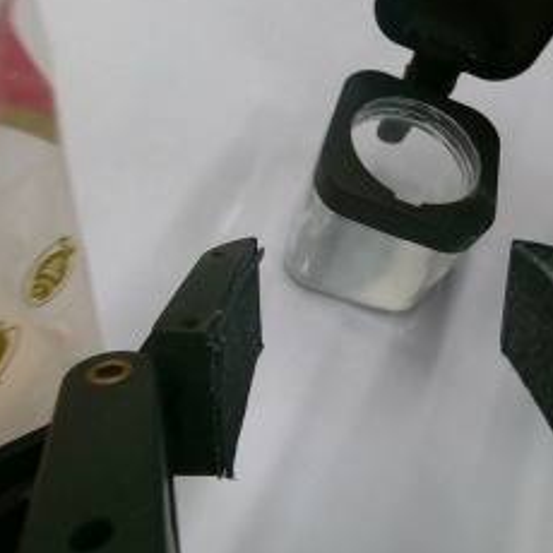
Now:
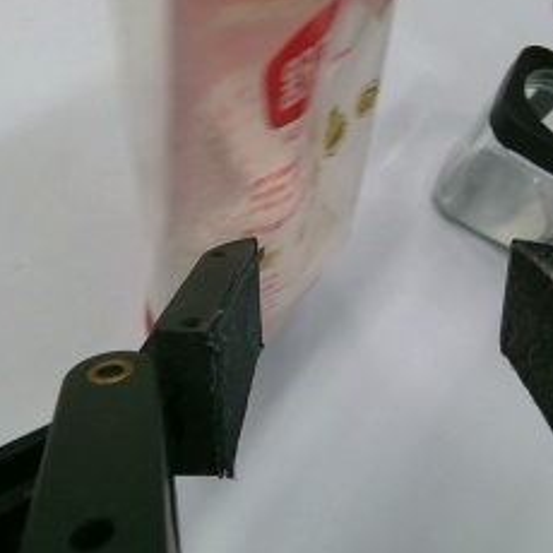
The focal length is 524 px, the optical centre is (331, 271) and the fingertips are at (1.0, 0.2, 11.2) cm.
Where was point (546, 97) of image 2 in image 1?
[391, 127]
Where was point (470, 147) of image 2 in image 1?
[307, 210]
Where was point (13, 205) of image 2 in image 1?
out of view
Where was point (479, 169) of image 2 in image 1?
[326, 234]
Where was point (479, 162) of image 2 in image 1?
[319, 228]
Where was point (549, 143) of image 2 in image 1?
[388, 205]
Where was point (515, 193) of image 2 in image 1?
[371, 257]
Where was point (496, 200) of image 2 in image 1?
[356, 262]
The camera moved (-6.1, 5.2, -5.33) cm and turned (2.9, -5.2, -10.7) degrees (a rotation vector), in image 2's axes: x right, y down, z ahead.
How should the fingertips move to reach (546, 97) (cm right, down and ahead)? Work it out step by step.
Same point in image 1: (391, 127)
Lens distortion: small
Without the rotation = (391, 127) rotated by (-2.9, 5.2, 10.7) degrees = (462, 171)
Shift in x = 462 − 546 = -84 px
Pixels from centre = 462 − 331 = 131 px
Depth = (focal length × move right − pixels from centre × move ahead) ÷ shift = (524 × (-6.1) − 131 × (-5.33)) ÷ (-84) = (-3196.4 − (-698.23)) ÷ (-84) = -2498.17 ÷ (-84) = 29.7 cm
Right of the camera = (x − centre x) × depth ÷ focal length = (546 − 331) × 29.7 ÷ 524 = 12.2 cm
Down from the camera = (y − centre y) × depth ÷ focal length = (97 − 271) × 29.7 ÷ 524 = -9.9 cm
Offset = (right, down, depth) − fingertips = (12.2, -9.9, 29.7) − (1.0, 0.2, 11.2) = (11.2, -10.1, 18.5) cm
If I closed now, would that point be between the fingertips? no
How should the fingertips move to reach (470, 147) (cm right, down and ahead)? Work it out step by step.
Same point in image 1: (307, 210)
Lens distortion: small
Without the rotation = (307, 210) rotated by (-2.9, 5.2, 10.7) degrees = (364, 238)
Shift in x = 364 − 470 = -106 px
Pixels from centre = 364 − 331 = 33 px
Depth = (focal length × move right − pixels from centre × move ahead) ÷ shift = (524 × (-6.1) − 33 × (-5.33)) ÷ (-106) = (-3196.4 − (-175.89)) ÷ (-106) = -3020.51 ÷ (-106) = 28.5 cm
Right of the camera = (x − centre x) × depth ÷ focal length = (470 − 331) × 28.5 ÷ 524 = 7.6 cm
Down from the camera = (y − centre y) × depth ÷ focal length = (147 − 271) × 28.5 ÷ 524 = -6.7 cm
Offset = (right, down, depth) − fingertips = (7.6, -6.7, 28.5) − (1.0, 0.2, 11.2) = (6.6, -6.9, 17.3) cm
If I closed now, would that point be between the fingertips? no
